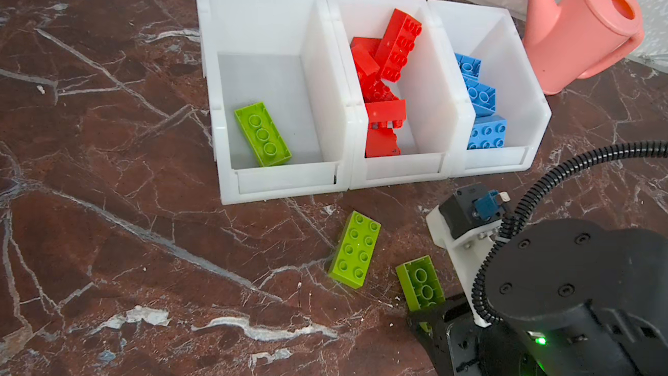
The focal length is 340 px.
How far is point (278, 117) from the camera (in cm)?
36.9
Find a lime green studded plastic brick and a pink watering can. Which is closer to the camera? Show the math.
Lime green studded plastic brick: pixel (350, 265), depth: about 32.3 cm
Pink watering can: pixel (581, 33), depth: about 44.0 cm
Comparison: 32.3 < 44.0
Closer to the camera: lime green studded plastic brick
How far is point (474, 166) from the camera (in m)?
0.387
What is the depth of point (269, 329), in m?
0.303
